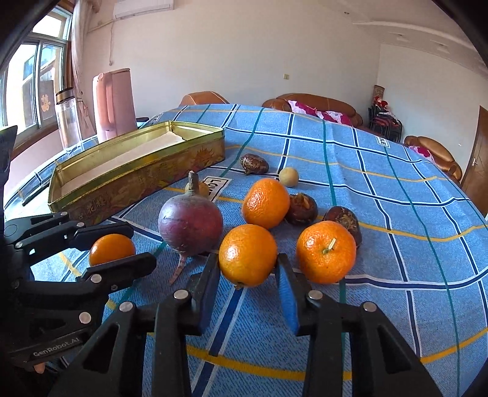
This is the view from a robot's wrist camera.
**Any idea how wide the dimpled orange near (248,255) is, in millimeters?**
35 mm.

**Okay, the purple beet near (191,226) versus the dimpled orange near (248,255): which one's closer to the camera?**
The dimpled orange.

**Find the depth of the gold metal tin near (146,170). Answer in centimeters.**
20.2 cm.

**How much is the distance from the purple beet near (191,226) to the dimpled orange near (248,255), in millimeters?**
47 mm.

